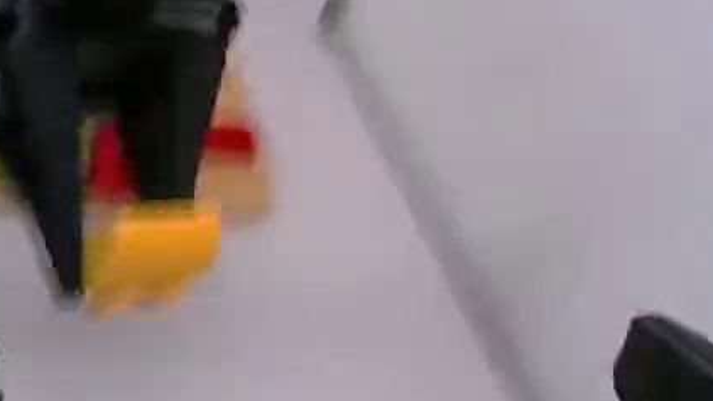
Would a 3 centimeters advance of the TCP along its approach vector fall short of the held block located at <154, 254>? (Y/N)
Y.

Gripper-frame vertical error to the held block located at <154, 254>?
3.9 centimeters down.

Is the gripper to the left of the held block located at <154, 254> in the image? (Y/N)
N.

